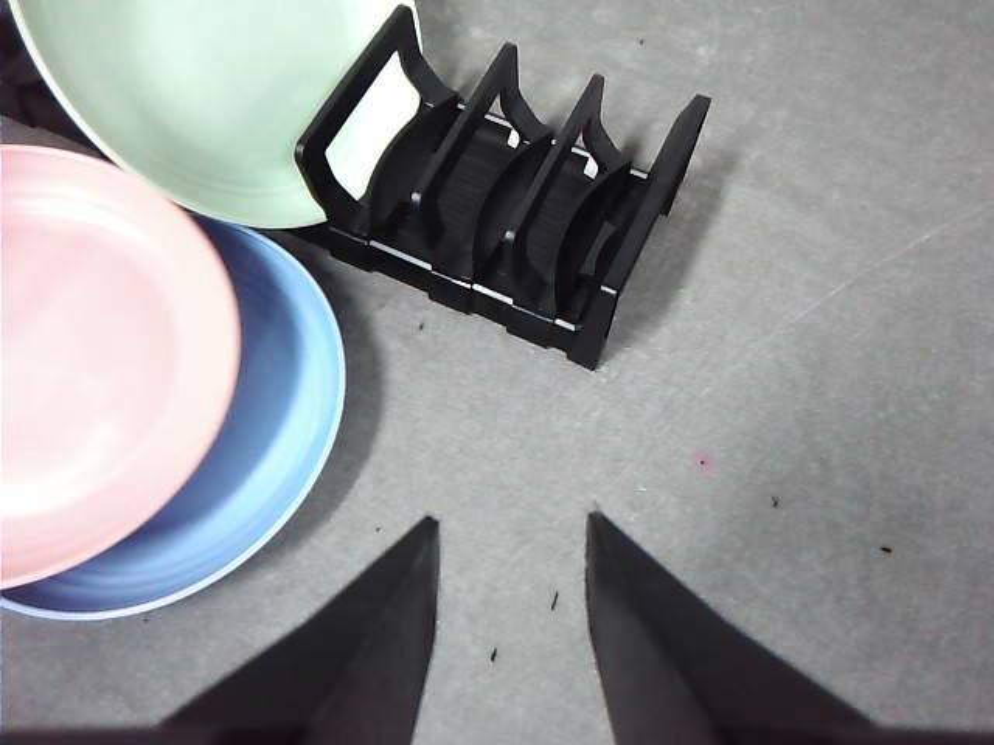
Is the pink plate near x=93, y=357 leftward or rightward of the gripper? Confirmed: left.
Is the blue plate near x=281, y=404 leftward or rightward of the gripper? Confirmed: left.
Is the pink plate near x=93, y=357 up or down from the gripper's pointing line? In the end effector's frame, the vertical direction toward the pink plate near x=93, y=357 is down.
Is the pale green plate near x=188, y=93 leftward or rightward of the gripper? Confirmed: left.
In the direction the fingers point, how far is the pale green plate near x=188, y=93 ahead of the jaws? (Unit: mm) 263 mm ahead.
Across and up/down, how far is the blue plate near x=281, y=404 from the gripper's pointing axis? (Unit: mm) In the gripper's own frame, pointing the fingers straight at the blue plate near x=281, y=404 calls for a shift of 113 mm to the left and 69 mm down.
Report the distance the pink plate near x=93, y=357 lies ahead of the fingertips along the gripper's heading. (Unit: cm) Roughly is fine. Looks like 23 cm.
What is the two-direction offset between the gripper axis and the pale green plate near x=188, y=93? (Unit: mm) It's 156 mm to the left and 74 mm up in the gripper's frame.
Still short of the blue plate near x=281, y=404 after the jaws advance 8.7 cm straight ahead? yes
